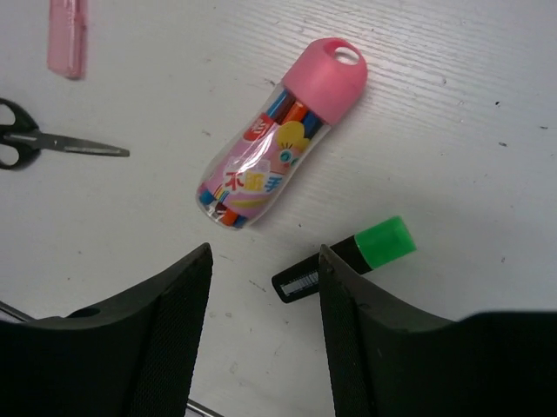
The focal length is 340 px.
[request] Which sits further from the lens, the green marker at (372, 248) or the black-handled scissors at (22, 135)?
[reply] the black-handled scissors
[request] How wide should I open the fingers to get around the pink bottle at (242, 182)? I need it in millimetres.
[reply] 38 millimetres
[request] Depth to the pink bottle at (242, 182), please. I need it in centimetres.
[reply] 21.2 centimetres
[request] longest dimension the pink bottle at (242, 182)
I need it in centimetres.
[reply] 13.5 centimetres
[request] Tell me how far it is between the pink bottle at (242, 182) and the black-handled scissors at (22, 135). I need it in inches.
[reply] 9.2 inches
